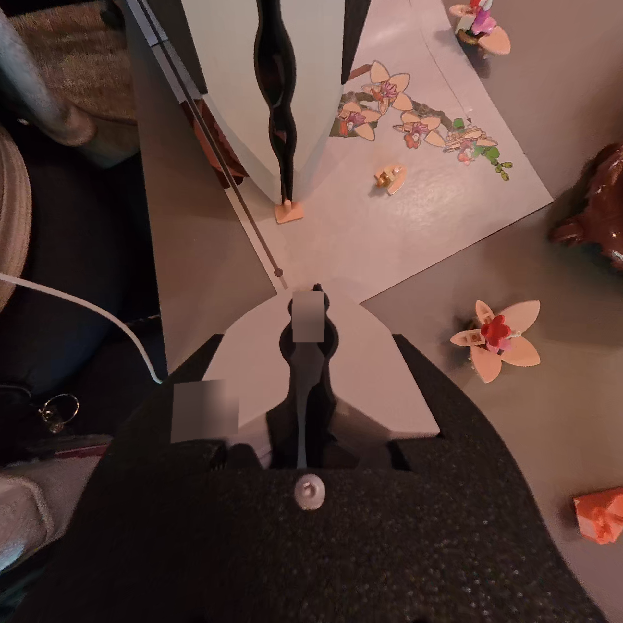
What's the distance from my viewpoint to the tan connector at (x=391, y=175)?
Its depth is about 14.9 centimetres.
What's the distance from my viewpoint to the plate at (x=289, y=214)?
Its depth is about 15.3 centimetres.
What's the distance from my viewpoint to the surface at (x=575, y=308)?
Its depth is about 15.4 centimetres.
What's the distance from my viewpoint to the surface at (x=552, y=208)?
Its depth is about 16.0 centimetres.
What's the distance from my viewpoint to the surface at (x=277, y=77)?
Its depth is about 15.1 centimetres.
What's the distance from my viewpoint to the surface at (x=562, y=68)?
Its depth is about 17.0 centimetres.
